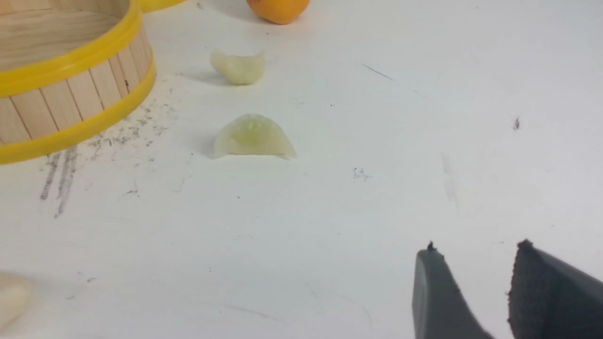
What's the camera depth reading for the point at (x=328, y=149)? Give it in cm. 33.7 cm.
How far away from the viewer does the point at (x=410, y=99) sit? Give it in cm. 39.0 cm.
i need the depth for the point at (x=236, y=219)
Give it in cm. 28.4 cm.
